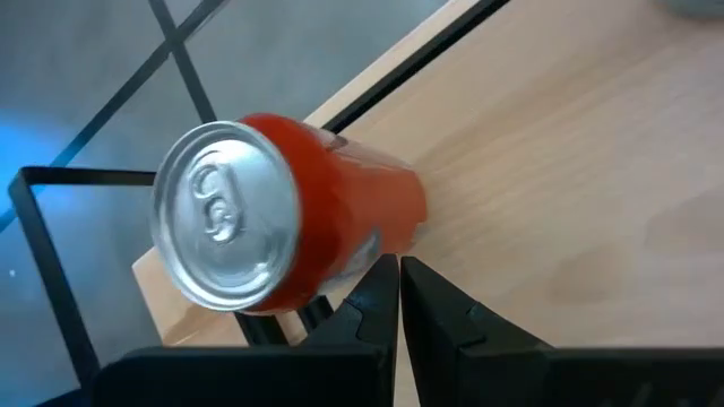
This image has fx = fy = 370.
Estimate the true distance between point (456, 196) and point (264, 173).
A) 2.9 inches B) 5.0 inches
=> B
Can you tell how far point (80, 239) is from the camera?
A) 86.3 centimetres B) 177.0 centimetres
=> B
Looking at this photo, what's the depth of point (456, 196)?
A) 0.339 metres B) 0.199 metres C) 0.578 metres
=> B
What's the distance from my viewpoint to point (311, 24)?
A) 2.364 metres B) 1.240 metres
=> B
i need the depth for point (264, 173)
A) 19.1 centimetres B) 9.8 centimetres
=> B
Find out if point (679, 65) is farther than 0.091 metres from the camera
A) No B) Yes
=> B
